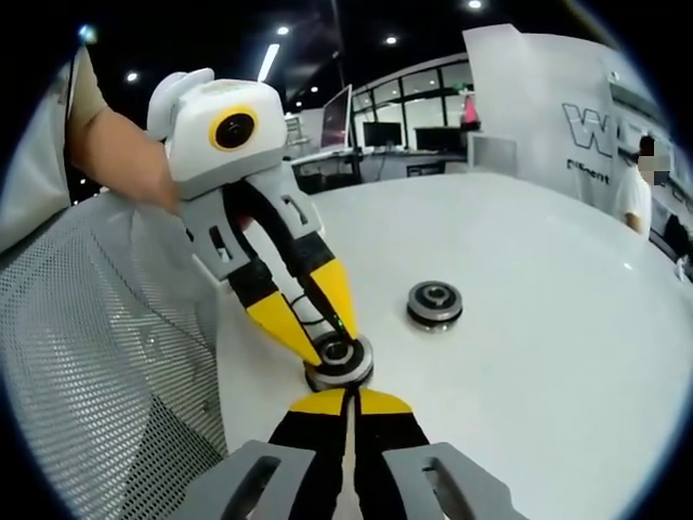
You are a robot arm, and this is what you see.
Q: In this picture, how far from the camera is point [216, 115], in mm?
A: 66
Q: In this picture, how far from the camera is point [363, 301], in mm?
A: 195
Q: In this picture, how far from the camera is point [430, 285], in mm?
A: 173
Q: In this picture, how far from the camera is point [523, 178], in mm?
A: 1641
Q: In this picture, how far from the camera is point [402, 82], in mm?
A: 2732
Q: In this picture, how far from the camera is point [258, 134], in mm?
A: 84
